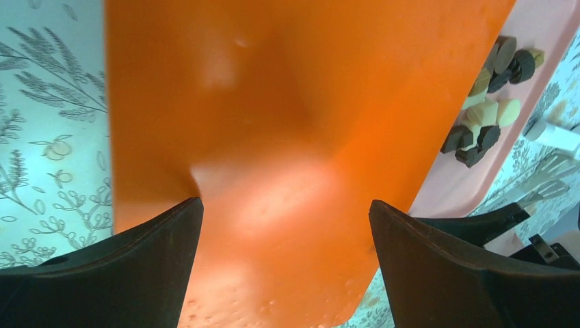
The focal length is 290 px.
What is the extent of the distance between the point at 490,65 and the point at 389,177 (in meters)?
0.182

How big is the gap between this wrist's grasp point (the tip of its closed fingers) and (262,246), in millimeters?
50

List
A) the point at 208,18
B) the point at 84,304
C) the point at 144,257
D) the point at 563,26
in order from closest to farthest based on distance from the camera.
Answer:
1. the point at 84,304
2. the point at 144,257
3. the point at 208,18
4. the point at 563,26

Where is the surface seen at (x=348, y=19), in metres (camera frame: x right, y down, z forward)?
(0.026, -0.067, 0.133)

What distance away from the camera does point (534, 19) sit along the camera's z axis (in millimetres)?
296

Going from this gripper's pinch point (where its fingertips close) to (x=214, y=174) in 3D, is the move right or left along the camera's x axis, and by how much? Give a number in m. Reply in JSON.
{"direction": "left", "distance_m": 0.036}

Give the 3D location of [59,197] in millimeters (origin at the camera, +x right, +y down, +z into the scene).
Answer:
(-149, 20, 186)

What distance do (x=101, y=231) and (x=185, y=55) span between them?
0.162 metres

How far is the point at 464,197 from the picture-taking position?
1.444 feet

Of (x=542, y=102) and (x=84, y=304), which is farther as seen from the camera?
(x=542, y=102)

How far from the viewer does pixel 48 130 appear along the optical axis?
165mm

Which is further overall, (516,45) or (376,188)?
(516,45)

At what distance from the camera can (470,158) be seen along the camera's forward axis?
358 millimetres

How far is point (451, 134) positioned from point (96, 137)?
0.322 metres

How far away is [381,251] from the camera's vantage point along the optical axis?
5.18 inches

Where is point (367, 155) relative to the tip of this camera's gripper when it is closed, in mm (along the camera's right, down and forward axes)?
(49, -26, 32)

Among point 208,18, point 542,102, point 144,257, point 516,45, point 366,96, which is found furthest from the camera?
point 542,102

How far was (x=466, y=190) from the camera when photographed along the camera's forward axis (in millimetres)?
430

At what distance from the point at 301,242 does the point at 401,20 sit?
0.143 m

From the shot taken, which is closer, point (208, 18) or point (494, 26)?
point (208, 18)

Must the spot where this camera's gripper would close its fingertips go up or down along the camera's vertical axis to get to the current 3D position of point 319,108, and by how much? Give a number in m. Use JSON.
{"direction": "up", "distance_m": 0.049}

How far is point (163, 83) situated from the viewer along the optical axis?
0.389 feet

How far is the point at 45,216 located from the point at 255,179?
0.146 m

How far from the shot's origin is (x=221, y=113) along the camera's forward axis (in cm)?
13.4

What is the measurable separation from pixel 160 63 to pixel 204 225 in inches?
3.35

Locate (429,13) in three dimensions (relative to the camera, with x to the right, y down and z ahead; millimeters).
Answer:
(70, -78, 147)

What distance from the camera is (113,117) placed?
0.392 feet
